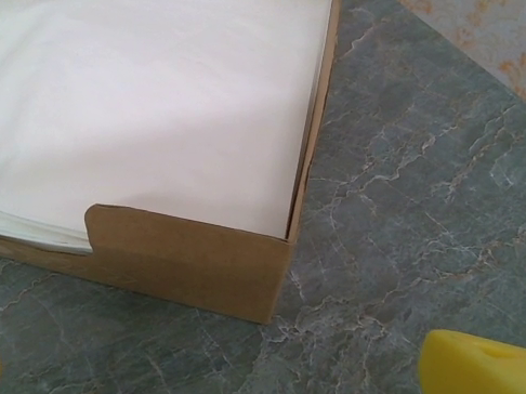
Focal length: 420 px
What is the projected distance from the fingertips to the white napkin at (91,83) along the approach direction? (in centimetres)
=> 12.7 centimetres
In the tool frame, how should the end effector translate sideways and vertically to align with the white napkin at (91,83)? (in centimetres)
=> left: 5.4 centimetres, up: 3.2 centimetres
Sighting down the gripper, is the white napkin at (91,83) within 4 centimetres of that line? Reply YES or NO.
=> NO
